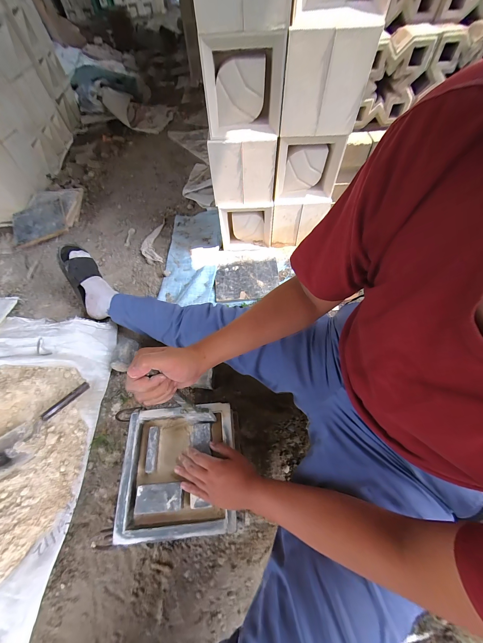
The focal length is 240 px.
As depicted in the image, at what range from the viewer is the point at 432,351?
20.9 cm

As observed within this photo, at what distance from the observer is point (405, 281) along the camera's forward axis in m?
0.218

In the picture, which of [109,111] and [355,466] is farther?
[109,111]

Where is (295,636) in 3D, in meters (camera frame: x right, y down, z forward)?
(0.070, 0.413, 0.308)

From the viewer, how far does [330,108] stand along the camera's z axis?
2.171 feet

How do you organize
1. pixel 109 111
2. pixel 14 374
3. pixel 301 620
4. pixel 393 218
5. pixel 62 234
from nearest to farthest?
pixel 393 218 → pixel 301 620 → pixel 14 374 → pixel 62 234 → pixel 109 111

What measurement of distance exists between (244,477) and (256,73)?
95.5 centimetres

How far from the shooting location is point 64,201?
1.162 metres

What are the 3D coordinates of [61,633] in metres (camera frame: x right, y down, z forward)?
(-0.367, 0.638, 0.482)

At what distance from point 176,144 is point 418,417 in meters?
2.082

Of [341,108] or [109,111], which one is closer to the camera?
[341,108]

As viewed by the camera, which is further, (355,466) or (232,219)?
(232,219)

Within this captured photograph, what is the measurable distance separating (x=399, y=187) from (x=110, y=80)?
2.500 metres

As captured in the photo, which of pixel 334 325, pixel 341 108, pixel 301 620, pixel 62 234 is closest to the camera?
pixel 301 620

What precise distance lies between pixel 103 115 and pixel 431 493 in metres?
2.535

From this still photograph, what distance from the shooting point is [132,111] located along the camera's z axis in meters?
1.626

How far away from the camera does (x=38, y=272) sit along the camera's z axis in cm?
106.1

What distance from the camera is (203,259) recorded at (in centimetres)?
99.8

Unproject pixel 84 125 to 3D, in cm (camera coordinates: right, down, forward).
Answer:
(-109.1, -136.3, 163.5)

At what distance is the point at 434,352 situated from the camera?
0.208m

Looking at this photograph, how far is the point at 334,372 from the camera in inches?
17.40

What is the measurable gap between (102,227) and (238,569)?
1324mm

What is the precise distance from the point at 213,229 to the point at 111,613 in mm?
1220
